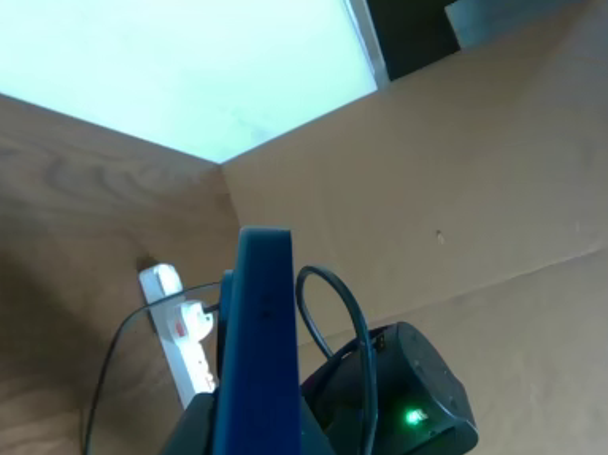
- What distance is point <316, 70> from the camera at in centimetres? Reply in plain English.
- The camera is 79 centimetres from point <316, 70>.
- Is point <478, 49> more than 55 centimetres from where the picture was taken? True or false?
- true
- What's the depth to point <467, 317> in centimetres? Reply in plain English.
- It's about 94 centimetres away.
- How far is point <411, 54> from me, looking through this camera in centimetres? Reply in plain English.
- Roughly 100 centimetres from the viewpoint.
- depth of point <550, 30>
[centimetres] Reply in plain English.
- 91 centimetres from the camera.
